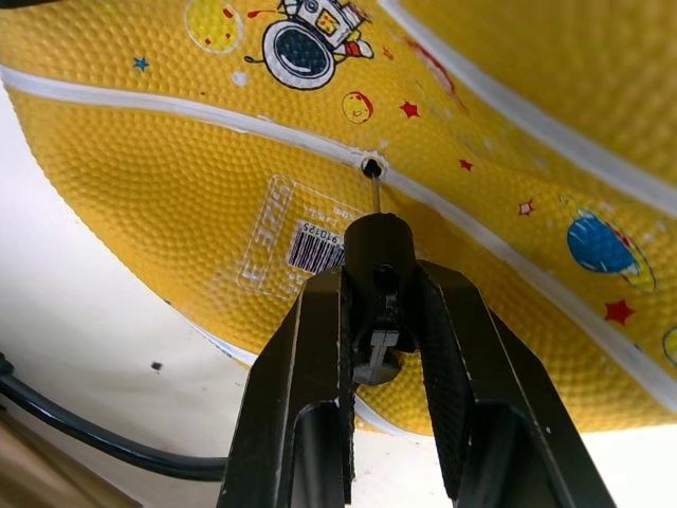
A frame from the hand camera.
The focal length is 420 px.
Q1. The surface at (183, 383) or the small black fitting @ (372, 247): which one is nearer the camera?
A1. The small black fitting @ (372, 247) is in front.

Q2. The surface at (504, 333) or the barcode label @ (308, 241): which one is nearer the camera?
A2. The surface at (504, 333) is in front.

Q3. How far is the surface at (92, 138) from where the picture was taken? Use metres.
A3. Close to 0.112 metres.

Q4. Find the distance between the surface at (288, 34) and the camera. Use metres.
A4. Approximately 0.104 metres.

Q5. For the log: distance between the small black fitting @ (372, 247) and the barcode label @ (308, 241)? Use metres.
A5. Looks like 0.029 metres.

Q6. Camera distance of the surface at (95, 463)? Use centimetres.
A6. Approximately 19.4 centimetres.

